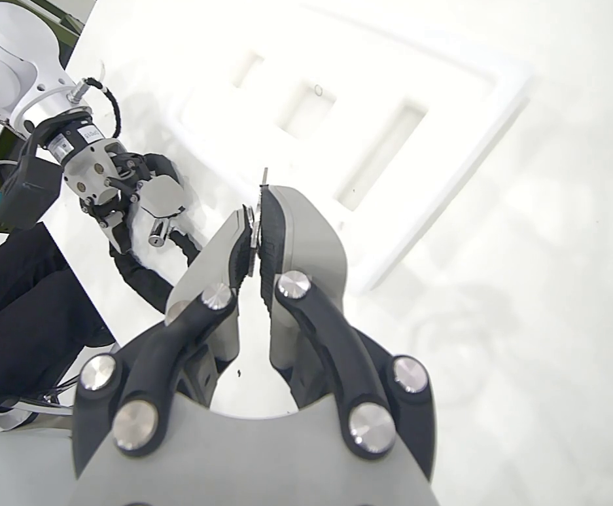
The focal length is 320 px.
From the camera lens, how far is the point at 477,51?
0.221 metres

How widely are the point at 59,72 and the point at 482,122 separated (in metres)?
0.400

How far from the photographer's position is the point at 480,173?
0.252 metres

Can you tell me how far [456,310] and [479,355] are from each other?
3.6 centimetres

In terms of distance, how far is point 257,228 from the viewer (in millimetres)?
116

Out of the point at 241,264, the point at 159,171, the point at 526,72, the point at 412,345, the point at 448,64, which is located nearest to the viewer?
the point at 241,264

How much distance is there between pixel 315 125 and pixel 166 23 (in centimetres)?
32.3

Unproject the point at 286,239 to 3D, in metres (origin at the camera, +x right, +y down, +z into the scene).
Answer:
(-0.007, -0.004, 0.094)

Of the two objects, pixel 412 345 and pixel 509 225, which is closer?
pixel 509 225

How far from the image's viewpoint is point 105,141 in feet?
0.968

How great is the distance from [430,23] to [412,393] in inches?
12.22

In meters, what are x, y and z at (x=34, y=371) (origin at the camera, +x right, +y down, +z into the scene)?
(-0.609, 0.273, 0.641)

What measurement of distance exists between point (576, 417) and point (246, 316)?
0.281m

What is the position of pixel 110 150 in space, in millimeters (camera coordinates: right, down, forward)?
(-215, -109, 304)

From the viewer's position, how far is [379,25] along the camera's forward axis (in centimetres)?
24.8

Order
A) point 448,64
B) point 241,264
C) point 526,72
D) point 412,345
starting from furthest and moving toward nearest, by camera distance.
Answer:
point 412,345
point 448,64
point 526,72
point 241,264

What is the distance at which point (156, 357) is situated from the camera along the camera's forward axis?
70mm

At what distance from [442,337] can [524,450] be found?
3.69 inches

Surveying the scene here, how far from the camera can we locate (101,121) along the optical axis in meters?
0.449

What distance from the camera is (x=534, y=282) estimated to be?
0.242m

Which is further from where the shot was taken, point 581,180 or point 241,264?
point 581,180

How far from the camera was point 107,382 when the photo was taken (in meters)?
0.070

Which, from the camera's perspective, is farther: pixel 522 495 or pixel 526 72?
pixel 522 495
